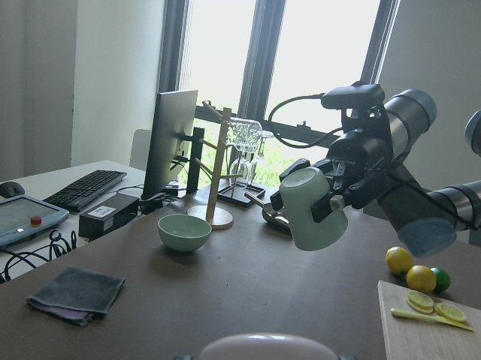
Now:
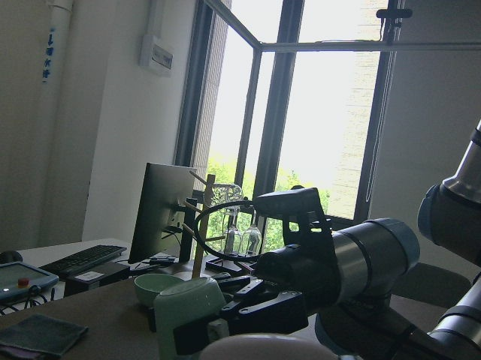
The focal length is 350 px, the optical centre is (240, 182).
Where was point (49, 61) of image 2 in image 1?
out of view
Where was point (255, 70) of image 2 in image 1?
out of view
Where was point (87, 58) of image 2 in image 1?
out of view
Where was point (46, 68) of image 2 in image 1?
out of view
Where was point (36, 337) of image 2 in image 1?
[78, 293]
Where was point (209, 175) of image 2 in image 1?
[226, 110]
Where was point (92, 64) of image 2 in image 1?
out of view
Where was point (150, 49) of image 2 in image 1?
out of view
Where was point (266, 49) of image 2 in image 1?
out of view
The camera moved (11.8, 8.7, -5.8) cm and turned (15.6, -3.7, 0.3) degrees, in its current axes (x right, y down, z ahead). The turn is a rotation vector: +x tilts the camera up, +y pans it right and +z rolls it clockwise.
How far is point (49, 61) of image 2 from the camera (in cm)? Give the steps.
Same point in image 1: out of view, so can't triangulate
Depth by eye ~ 233.0 cm
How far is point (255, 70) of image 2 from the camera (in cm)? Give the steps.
Same point in image 1: out of view, so can't triangulate
Depth by eye ~ 158.6 cm
